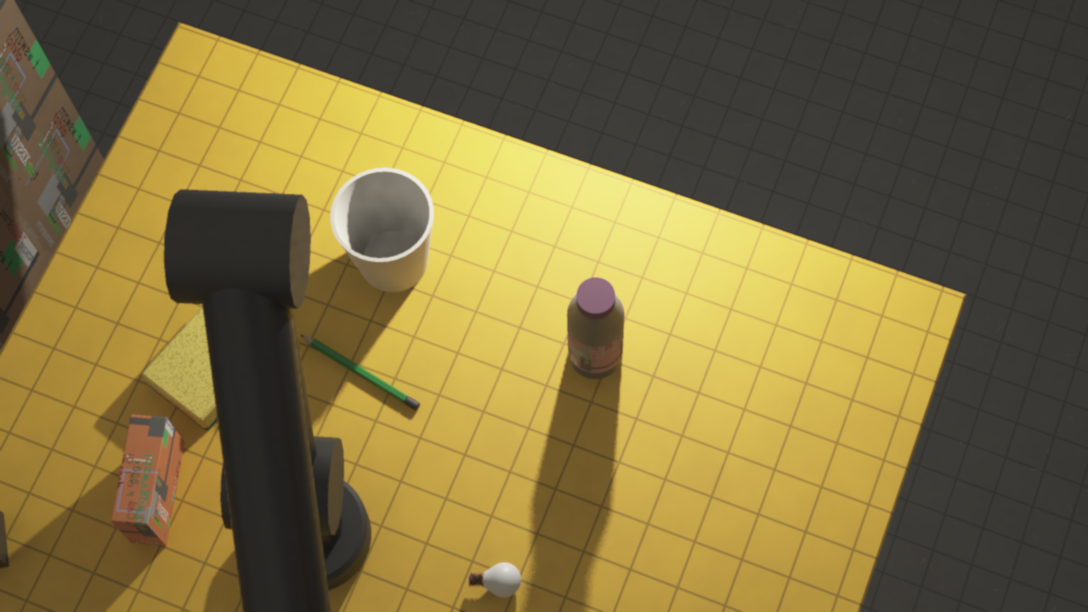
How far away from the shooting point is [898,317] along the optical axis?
1482mm

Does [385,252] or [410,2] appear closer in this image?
[385,252]

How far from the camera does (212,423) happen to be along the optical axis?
4.780ft

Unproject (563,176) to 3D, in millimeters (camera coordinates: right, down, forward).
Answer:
(17, -112, 1539)

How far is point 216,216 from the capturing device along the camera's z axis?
1070 millimetres

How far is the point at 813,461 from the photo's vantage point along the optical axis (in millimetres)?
1438

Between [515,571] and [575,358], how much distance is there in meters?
0.18

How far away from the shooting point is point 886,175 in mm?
2274

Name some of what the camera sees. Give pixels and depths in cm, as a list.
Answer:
- cup (385, 227): 151.3 cm
- box (148, 480): 137.6 cm

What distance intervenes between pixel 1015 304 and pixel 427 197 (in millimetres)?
1030

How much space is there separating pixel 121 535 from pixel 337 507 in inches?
9.32

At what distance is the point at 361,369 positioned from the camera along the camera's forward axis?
1469mm

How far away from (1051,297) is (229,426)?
1.39 meters

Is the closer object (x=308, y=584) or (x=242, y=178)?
(x=308, y=584)

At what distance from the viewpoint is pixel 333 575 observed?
4.524 feet

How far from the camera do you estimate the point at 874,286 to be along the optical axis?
1.49 metres

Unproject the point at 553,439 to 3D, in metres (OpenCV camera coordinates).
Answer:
(0.008, 0.108, 1.450)

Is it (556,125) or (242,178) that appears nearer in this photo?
(242,178)
